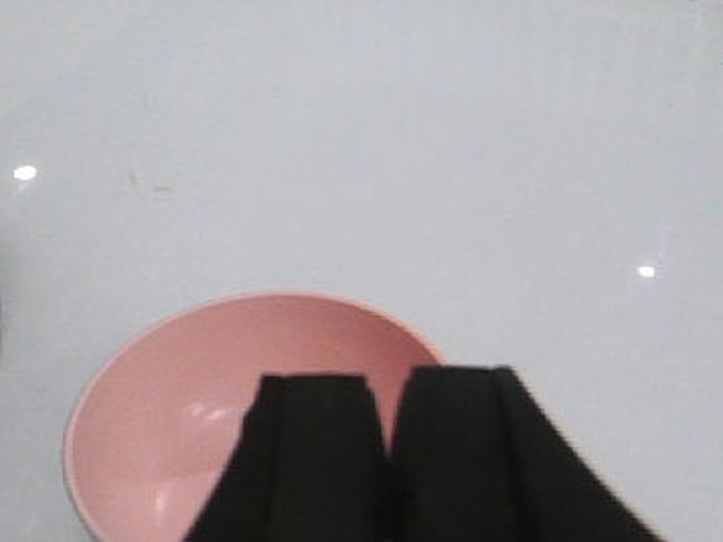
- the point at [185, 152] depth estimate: 59.0 centimetres
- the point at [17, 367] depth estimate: 44.7 centimetres
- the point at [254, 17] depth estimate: 74.8 centimetres
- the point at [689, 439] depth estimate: 40.9 centimetres
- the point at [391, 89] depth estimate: 65.3 centimetres
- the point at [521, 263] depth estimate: 50.1 centimetres
